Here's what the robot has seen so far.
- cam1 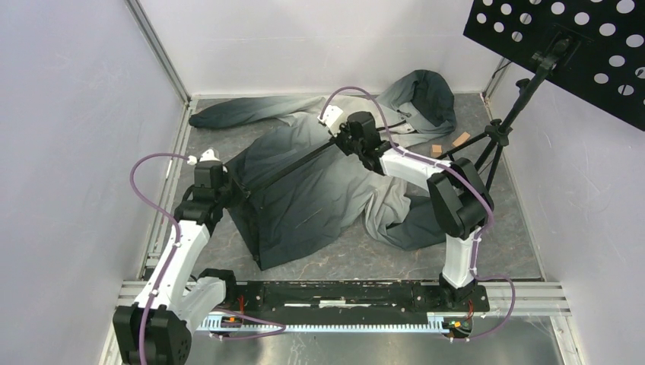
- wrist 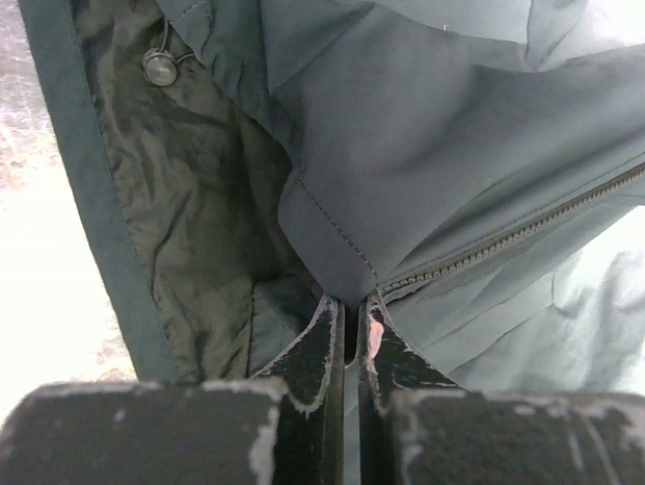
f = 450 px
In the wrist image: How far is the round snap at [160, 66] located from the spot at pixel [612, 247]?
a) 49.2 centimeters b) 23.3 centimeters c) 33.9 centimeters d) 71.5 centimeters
c)
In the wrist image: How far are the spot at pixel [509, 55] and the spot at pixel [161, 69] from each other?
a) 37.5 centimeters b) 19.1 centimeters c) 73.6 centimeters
b)
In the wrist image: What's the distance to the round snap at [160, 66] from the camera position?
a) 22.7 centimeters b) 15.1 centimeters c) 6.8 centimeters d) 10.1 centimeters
a)
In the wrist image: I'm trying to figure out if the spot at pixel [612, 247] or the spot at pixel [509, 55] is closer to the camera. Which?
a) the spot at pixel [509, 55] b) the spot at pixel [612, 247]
a)
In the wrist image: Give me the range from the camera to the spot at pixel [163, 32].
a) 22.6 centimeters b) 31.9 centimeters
a)
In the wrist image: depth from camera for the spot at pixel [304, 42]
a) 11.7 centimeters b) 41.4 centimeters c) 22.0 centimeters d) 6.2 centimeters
c)
